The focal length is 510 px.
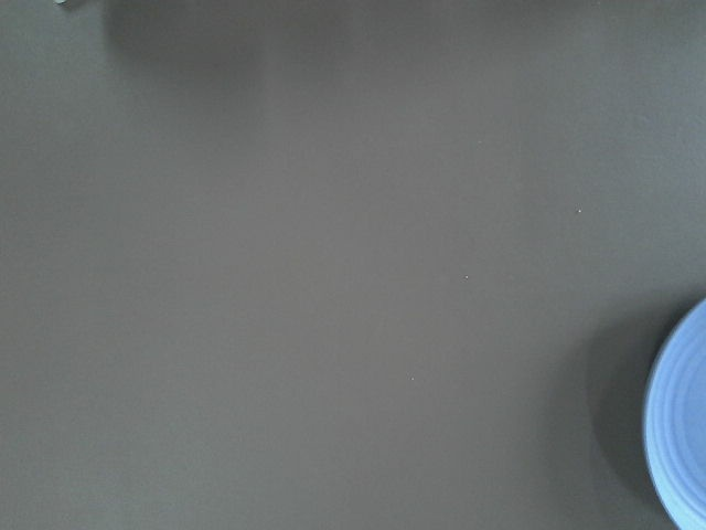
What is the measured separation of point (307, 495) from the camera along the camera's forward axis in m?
0.380

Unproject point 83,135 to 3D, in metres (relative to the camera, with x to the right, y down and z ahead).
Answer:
(-0.201, -0.099, 0.381)

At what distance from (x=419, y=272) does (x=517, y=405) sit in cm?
12.3

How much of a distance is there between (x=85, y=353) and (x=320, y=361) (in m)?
0.174

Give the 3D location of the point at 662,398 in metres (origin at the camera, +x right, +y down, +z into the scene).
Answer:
(0.223, 0.094, 0.369)

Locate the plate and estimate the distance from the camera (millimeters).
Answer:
[684, 430], 375 millimeters

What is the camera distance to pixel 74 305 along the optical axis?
381 mm

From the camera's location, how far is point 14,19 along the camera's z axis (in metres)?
0.382

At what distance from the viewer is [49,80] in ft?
1.252

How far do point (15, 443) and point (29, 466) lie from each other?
0.78 inches

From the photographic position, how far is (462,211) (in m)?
0.381

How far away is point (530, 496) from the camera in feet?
1.247

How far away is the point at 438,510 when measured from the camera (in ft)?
1.245

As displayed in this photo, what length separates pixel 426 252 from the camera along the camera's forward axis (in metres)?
0.381

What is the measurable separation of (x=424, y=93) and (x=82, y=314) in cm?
30.2
